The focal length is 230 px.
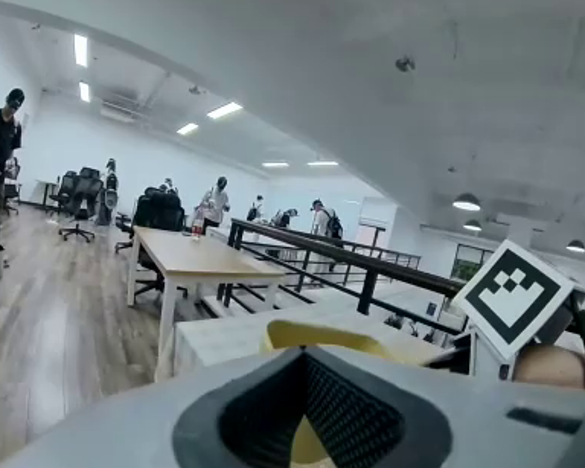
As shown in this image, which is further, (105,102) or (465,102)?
(105,102)

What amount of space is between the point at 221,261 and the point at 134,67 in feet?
16.811

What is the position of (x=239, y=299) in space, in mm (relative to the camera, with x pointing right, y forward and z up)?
(-557, 2356, -693)

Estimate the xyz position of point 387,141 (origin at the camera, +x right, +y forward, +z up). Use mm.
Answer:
(1755, 3906, 1730)

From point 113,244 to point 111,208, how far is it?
1897 millimetres

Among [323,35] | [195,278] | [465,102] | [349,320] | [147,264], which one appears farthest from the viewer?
[465,102]

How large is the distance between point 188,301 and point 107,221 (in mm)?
4380

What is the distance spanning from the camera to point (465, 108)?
2.912 meters

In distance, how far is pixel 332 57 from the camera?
2565mm

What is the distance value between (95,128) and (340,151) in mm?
6148

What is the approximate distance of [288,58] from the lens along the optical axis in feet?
7.218

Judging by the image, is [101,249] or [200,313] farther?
[101,249]

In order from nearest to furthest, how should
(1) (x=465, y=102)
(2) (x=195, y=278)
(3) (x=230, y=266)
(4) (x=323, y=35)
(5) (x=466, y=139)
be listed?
(2) (x=195, y=278) < (3) (x=230, y=266) < (4) (x=323, y=35) < (1) (x=465, y=102) < (5) (x=466, y=139)

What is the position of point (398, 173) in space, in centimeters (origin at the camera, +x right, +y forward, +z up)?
(226.7, 458.7, 131.7)

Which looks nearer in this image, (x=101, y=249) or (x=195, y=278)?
(x=195, y=278)

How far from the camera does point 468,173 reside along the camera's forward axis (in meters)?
4.561

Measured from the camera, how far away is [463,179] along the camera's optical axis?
4.842 m

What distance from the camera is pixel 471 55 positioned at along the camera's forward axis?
198.1 centimetres

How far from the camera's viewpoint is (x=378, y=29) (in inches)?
85.09

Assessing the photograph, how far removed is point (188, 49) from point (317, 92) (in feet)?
5.251

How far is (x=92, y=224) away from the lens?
4.608 metres

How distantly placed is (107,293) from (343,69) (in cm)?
395.4

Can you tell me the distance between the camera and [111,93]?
4.566 m
